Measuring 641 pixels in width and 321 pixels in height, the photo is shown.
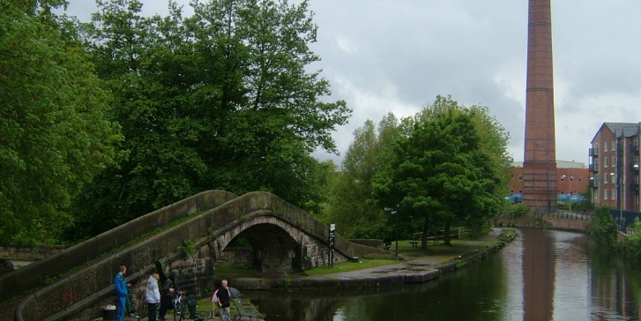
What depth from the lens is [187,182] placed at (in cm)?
3106

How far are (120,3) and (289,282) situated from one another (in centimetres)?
1657

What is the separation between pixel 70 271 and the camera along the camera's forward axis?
1950cm

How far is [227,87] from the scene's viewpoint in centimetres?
3348

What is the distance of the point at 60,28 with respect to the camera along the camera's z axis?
2359cm

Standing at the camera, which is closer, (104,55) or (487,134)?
(104,55)

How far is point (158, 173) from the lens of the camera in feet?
101

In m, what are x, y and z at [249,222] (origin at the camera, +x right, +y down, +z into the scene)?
(-2.50, 2.20, 25.75)

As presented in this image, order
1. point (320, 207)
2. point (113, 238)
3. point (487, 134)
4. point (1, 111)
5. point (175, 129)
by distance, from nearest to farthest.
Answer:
point (1, 111)
point (113, 238)
point (175, 129)
point (320, 207)
point (487, 134)

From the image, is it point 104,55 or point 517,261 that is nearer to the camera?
point 104,55

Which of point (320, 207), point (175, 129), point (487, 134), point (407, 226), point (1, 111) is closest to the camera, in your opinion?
point (1, 111)

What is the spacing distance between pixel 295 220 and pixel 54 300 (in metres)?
13.6

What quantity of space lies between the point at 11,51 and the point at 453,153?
30.7 meters

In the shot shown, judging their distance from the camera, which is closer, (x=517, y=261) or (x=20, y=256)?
(x=20, y=256)

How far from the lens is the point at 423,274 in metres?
30.7

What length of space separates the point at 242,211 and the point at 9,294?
30.3ft

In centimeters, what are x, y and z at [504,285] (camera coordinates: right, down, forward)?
(775, 526, 3100)

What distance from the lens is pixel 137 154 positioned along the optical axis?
102 ft

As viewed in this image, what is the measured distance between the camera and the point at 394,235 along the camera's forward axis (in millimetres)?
50051

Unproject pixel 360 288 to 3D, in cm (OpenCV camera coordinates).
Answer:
(154, 500, 2846)

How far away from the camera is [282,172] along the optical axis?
3208 cm

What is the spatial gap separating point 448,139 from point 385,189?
5.02 m

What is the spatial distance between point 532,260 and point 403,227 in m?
10.2
